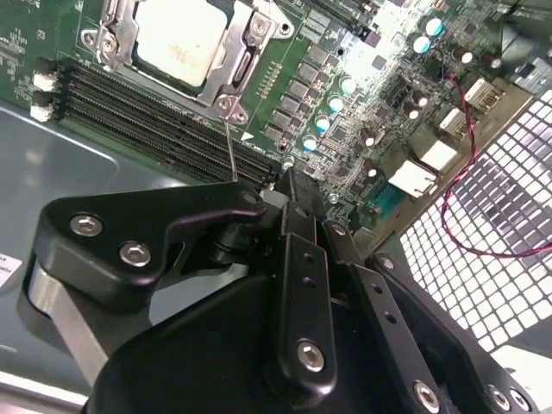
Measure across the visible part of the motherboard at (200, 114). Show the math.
Actual size ≈ 26.2 cm
Edge pixels: (30, 114), (486, 114)
Apparent size = 486 − 30 = 456 px
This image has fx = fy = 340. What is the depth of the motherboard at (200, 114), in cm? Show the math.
Distance from the camera = focal length × actual size / apparent size = 340 × 26.2 / 456 = 19.5 cm
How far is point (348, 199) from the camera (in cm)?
24.4
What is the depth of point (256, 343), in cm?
6.9
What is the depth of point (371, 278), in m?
0.096
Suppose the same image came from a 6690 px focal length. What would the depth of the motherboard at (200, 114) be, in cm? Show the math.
Distance from the camera = focal length × actual size / apparent size = 6690 × 26.2 / 456 = 384.4 cm
